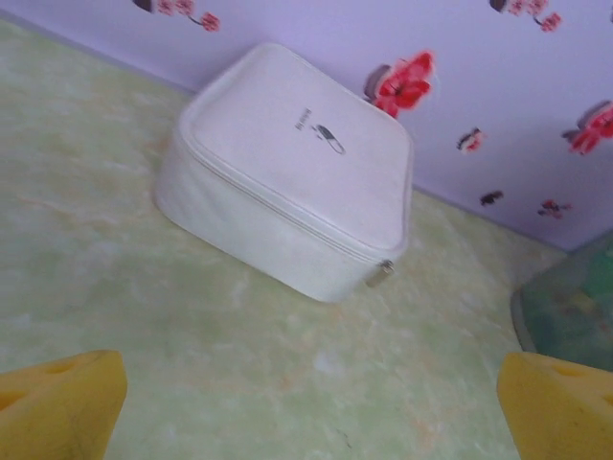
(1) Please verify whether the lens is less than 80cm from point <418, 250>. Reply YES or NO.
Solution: YES.
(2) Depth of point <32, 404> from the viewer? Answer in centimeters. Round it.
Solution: It's roughly 7cm from the lens.
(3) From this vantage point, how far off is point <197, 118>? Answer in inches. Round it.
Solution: 12in, roughly.
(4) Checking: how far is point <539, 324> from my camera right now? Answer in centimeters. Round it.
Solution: It's about 48cm away.
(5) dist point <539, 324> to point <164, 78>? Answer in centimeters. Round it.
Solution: roughly 58cm
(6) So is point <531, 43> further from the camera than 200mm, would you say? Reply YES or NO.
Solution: YES.
